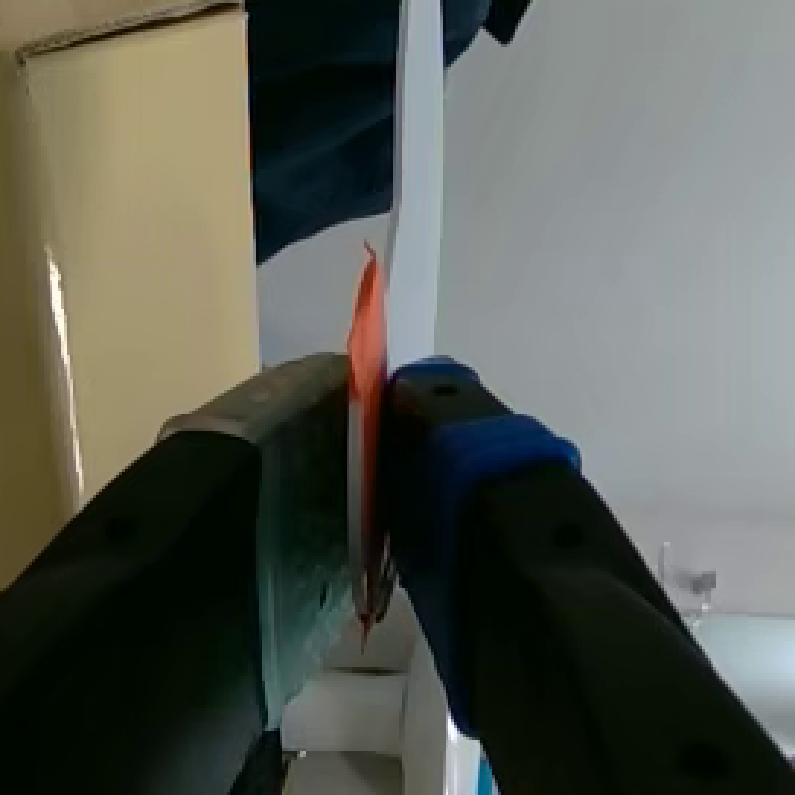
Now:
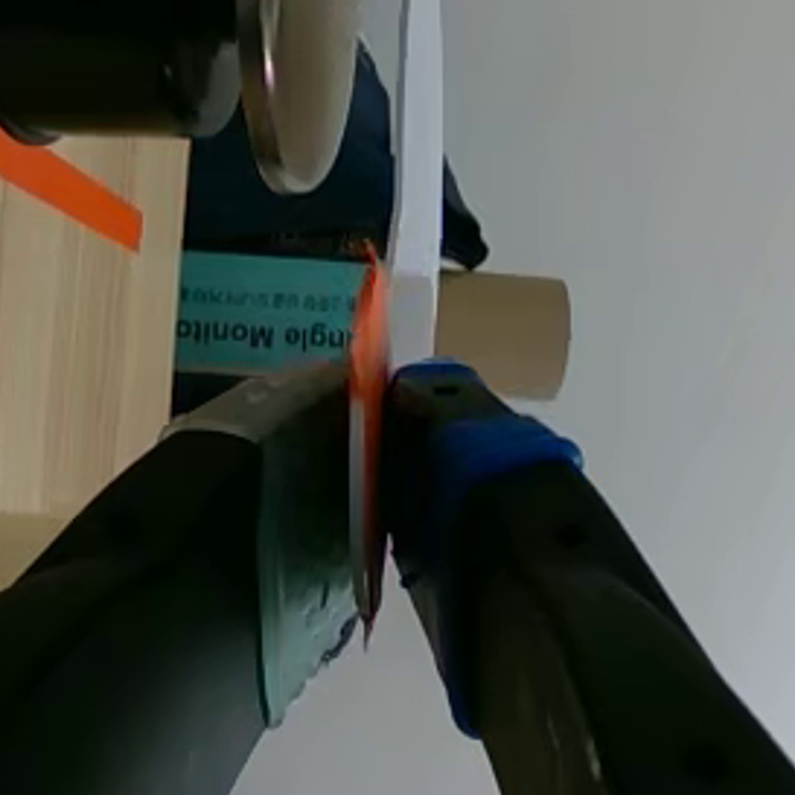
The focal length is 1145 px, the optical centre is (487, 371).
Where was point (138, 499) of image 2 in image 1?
on the gripper
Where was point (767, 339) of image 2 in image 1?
out of view
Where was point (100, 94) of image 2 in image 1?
moved
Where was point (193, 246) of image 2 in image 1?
out of view
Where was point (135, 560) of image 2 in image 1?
on the gripper
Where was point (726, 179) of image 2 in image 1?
out of view
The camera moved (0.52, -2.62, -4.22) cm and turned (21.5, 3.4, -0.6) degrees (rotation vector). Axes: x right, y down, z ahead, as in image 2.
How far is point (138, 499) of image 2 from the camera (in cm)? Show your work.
Match in image 1: it moves with the camera, so can't triangulate
Estimated depth ≈ 9.1 cm
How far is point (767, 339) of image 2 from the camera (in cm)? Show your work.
Match in image 1: out of view, so can't triangulate
Estimated depth ≈ 124.4 cm
